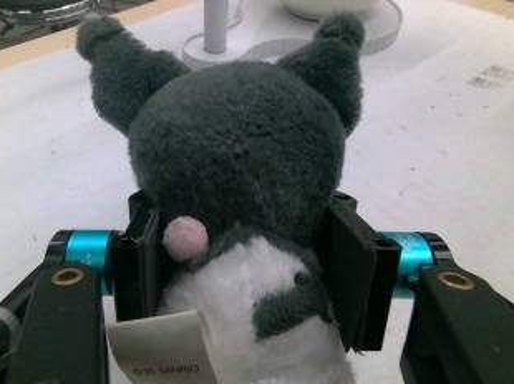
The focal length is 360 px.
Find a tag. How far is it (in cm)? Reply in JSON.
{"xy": [161, 345], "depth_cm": 6.9}
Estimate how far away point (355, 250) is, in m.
0.078
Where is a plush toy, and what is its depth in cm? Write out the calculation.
Location: (236, 128)
Opposite edges: (220, 65), (220, 371)
Size in pixels = 371 − 65 = 306 px
Physical size ≈ 7.0 cm
Distance from the camera = focal length × physical size ÷ size in pixels = 360 × 7.0 ÷ 306 = 8.2 cm
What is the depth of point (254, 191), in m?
0.080
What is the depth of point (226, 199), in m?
0.081
